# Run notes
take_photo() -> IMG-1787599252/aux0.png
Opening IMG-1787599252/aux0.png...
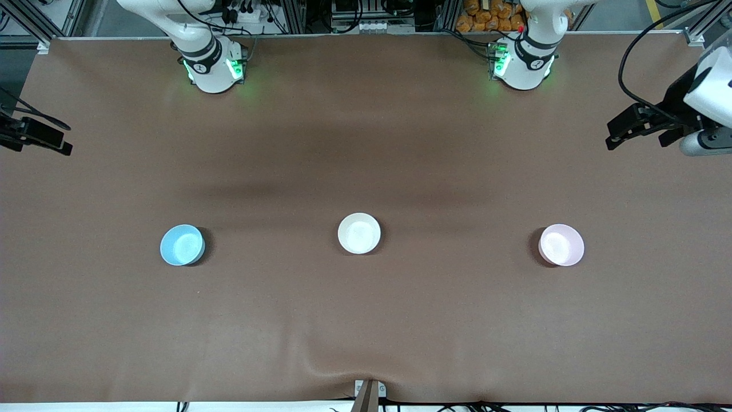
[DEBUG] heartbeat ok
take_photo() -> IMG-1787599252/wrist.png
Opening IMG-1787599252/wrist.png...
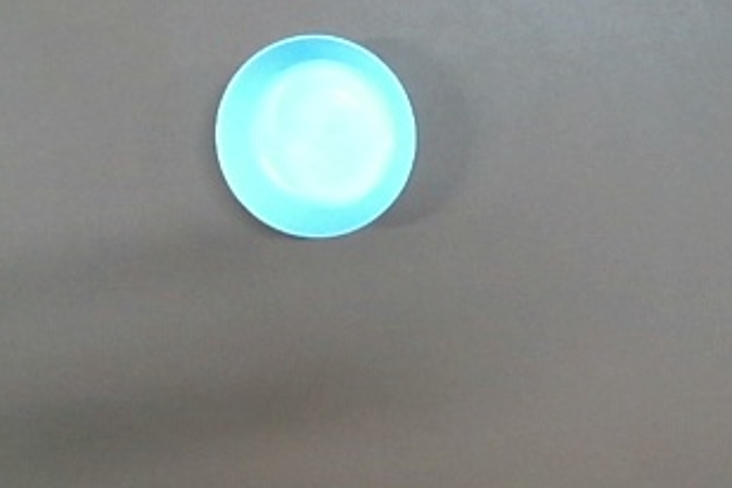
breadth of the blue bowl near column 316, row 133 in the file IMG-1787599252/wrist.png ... 12.4 cm
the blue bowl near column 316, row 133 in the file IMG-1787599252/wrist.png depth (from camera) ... 58.3 cm
